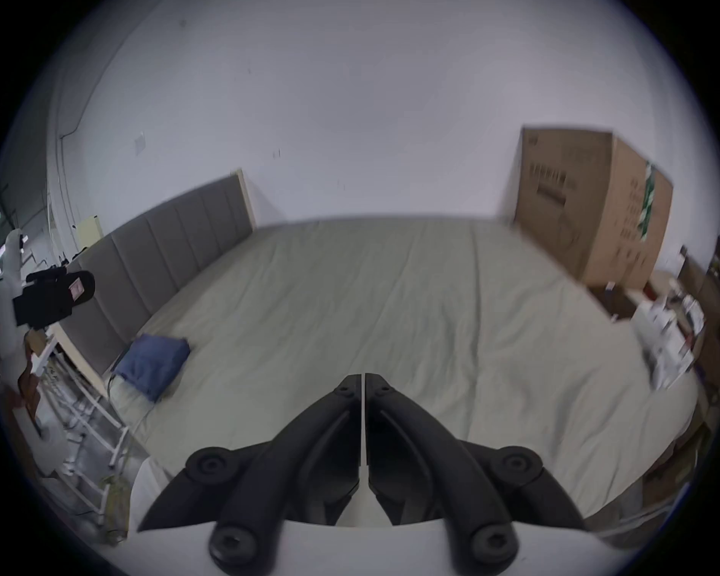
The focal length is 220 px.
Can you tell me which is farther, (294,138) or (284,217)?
(284,217)

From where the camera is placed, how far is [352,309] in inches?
19.51

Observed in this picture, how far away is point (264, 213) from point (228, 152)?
0.462 metres

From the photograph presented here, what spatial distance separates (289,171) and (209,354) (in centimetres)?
98.1

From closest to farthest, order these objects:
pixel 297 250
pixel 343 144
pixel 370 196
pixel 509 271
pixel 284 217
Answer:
pixel 509 271 → pixel 297 250 → pixel 343 144 → pixel 370 196 → pixel 284 217

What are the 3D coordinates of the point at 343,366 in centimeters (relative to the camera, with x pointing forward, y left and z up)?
(37.3, 3.0, -14.1)

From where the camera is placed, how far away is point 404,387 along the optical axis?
32.5 centimetres

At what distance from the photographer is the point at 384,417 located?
73mm

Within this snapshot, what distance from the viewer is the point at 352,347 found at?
405mm

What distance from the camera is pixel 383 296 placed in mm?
521

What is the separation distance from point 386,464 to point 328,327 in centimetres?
39.0

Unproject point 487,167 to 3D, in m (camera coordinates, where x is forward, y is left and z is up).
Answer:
(0.824, -0.619, 0.582)

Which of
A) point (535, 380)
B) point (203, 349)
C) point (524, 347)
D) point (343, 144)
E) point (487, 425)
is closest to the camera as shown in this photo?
point (487, 425)

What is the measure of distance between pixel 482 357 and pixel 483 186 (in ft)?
3.004

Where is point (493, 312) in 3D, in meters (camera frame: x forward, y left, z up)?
(0.432, -0.304, -0.055)

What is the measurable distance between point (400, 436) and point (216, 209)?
3.836 feet

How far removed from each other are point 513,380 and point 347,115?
114.5 centimetres

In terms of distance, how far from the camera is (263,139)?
2.988 feet

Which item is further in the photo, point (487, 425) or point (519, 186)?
point (519, 186)

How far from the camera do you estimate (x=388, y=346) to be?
0.400 meters

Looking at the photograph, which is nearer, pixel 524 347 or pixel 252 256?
pixel 524 347

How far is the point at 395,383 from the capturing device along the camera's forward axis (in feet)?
1.093

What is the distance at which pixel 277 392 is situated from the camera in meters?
0.334
